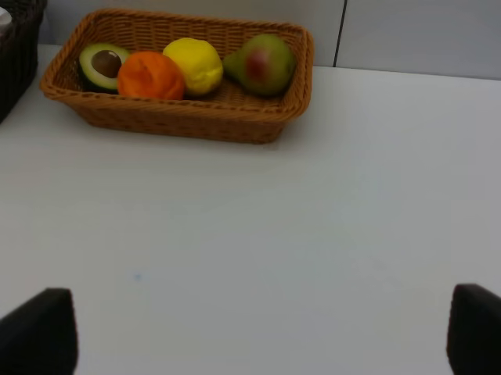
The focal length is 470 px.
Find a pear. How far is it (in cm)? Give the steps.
Location: (263, 66)
Endpoints: (244, 87), (281, 39)
Span in pixels = √((281 − 244)² + (87 − 39)²) = 61 px
True span ≈ 7.0 cm
Depth = focal length × true span / span in pixels = 470 × 7.0 / 61 = 53.9 cm
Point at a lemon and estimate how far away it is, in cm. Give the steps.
Location: (197, 58)
Endpoints: (181, 38), (212, 90)
Span in pixels = √((212 − 181)² + (90 − 38)²) = 61 px
True span ≈ 6.9 cm
Depth = focal length × true span / span in pixels = 470 × 6.9 / 61 = 53.2 cm
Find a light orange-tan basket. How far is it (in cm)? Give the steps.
Location: (232, 115)
Endpoints: (49, 64), (311, 86)
Span in pixels = √((311 − 49)² + (86 − 64)²) = 263 px
True span ≈ 28.6 cm
Depth = focal length × true span / span in pixels = 470 × 28.6 / 263 = 51.1 cm
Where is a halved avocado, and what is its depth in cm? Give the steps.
Location: (102, 60)
Endpoints: (79, 60), (117, 73)
Span in pixels = √((117 − 79)² + (73 − 60)²) = 40 px
True span ≈ 4.6 cm
Depth = focal length × true span / span in pixels = 470 × 4.6 / 40 = 54.0 cm
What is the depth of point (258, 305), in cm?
39.0
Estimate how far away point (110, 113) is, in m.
0.508
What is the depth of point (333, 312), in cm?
38.6
